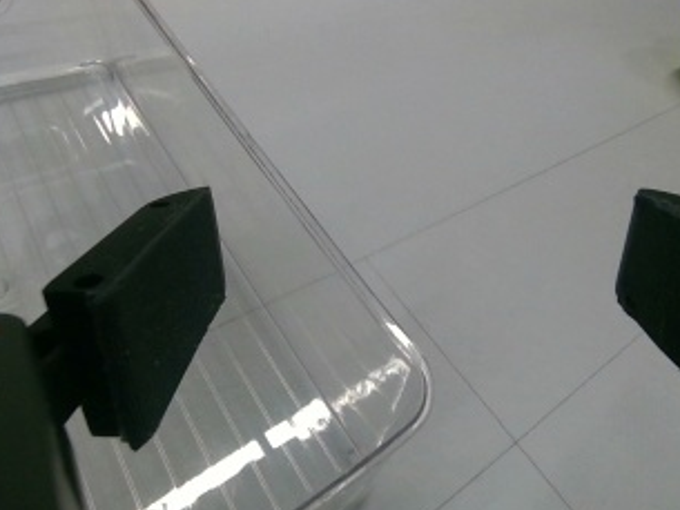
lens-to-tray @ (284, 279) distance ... 19.0 centimetres
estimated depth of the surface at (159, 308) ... 8.1 centimetres
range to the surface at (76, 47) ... 27.1 centimetres
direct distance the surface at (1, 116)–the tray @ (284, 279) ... 15.1 centimetres
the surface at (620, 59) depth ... 33.8 centimetres
